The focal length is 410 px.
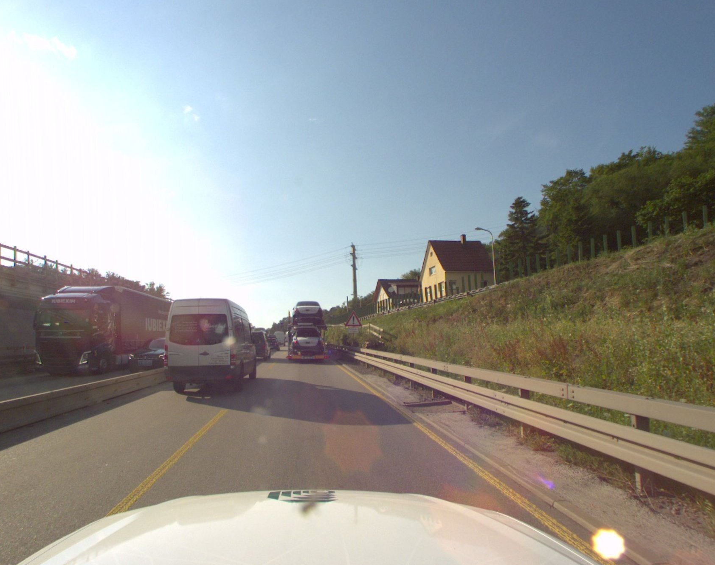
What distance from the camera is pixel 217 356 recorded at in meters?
9.82

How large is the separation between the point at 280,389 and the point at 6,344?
18725 mm

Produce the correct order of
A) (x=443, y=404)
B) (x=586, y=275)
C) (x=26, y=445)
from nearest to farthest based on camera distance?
(x=26, y=445) < (x=443, y=404) < (x=586, y=275)

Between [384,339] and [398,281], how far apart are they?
53.8 meters

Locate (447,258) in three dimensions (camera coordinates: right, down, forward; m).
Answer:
(12.11, -2.98, 61.14)

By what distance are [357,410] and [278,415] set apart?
5.50ft

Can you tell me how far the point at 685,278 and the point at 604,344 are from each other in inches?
291

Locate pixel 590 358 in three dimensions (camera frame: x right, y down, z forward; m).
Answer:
(4.99, 1.69, 9.72)

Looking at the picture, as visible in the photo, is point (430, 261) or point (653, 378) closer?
point (653, 378)

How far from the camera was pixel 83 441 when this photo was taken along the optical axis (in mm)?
5426

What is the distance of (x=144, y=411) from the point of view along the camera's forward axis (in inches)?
314

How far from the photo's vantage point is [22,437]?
560cm

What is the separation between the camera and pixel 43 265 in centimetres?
2221

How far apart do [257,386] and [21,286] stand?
56.9ft

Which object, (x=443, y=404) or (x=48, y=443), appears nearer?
(x=48, y=443)

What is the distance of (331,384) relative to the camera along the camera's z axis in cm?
1298

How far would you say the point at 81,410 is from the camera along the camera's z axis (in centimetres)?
791

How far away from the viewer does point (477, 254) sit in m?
63.2

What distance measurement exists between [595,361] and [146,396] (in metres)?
10.8

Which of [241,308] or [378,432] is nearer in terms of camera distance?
[378,432]

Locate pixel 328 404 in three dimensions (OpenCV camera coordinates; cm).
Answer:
(-67, 272, 905)

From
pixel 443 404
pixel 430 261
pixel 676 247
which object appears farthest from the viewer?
pixel 430 261

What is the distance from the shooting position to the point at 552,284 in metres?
21.3
